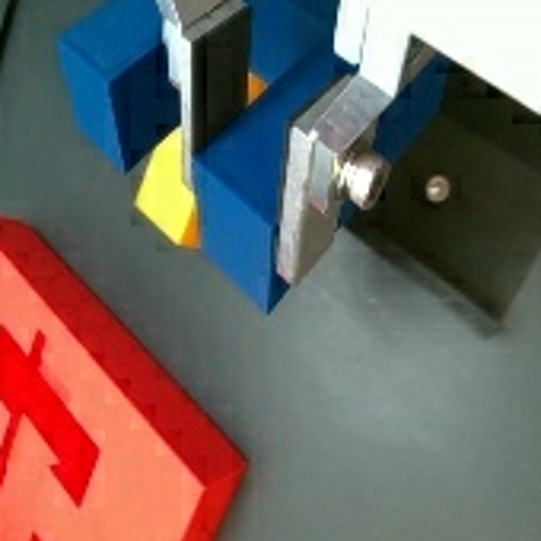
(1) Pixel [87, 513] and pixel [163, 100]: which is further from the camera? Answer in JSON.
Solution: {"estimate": "pixel [87, 513]"}
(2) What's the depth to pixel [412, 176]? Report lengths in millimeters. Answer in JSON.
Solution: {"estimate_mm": 260}
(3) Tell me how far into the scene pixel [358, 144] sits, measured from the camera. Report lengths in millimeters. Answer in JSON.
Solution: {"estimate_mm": 121}
